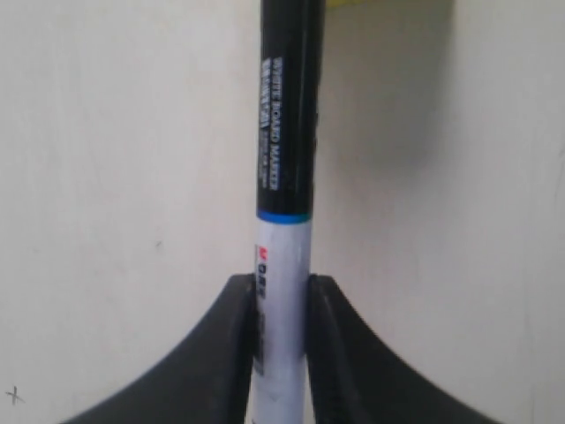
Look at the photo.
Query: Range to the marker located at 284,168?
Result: 98 mm
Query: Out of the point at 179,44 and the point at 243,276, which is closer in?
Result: The point at 243,276
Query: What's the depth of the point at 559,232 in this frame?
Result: 163 mm
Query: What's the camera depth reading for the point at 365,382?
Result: 70 mm
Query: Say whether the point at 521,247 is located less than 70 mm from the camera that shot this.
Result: No
